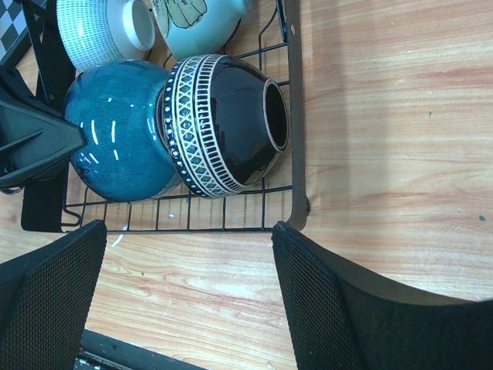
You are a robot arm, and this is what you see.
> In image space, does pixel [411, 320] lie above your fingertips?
no
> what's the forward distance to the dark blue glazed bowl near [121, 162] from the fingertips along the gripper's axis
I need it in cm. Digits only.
8
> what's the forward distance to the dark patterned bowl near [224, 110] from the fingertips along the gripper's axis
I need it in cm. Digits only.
9
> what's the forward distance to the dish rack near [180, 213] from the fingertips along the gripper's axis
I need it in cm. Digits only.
12
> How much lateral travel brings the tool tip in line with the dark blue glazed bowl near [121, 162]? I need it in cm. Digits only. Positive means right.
-5
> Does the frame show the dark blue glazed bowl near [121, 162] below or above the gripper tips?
above
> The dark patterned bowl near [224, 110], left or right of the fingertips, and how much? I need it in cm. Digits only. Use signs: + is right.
2
